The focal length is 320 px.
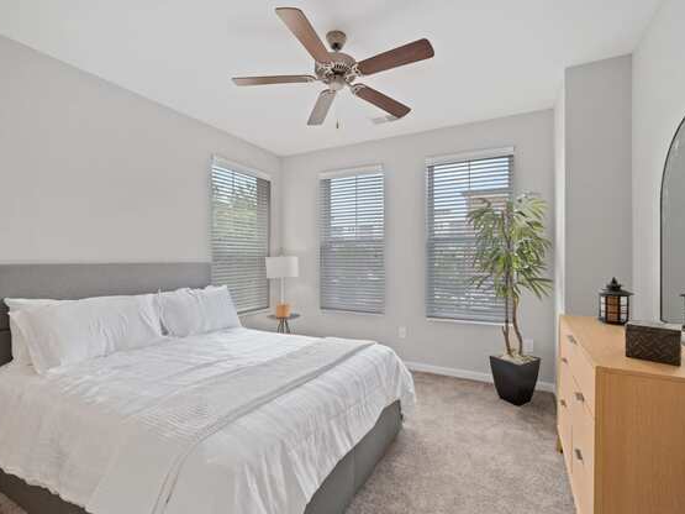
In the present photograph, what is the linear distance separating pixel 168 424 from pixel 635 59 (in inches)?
136

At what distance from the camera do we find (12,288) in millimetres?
2215

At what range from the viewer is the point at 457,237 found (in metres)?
3.48

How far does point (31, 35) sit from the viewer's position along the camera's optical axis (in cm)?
222

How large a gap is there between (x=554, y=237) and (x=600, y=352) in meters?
1.96

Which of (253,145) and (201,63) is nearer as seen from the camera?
(201,63)

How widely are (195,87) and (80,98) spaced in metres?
0.82

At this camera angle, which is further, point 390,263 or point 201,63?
point 390,263

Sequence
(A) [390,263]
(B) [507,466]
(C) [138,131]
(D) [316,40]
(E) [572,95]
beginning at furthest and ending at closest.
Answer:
(A) [390,263]
(C) [138,131]
(E) [572,95]
(B) [507,466]
(D) [316,40]

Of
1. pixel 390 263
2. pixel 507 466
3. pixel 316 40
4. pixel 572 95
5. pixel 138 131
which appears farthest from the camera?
pixel 390 263

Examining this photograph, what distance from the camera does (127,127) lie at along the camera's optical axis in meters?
2.91

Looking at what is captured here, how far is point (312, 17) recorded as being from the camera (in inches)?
76.7

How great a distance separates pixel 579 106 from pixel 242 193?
11.4ft

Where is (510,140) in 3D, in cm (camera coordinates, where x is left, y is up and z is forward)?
(-172, 119, 321)

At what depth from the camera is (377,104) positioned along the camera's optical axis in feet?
7.28

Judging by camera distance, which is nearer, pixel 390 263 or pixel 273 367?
pixel 273 367

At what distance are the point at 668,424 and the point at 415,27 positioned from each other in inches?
90.0

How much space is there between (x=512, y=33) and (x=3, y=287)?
359 centimetres

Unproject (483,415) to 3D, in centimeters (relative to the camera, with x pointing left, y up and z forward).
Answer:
(-117, -131, 261)

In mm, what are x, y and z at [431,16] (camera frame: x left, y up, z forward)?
(-533, 1420, 1890)

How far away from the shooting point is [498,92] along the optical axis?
9.01 feet

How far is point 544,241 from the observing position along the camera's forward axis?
2.76 metres

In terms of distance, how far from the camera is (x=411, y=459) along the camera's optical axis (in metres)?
2.09
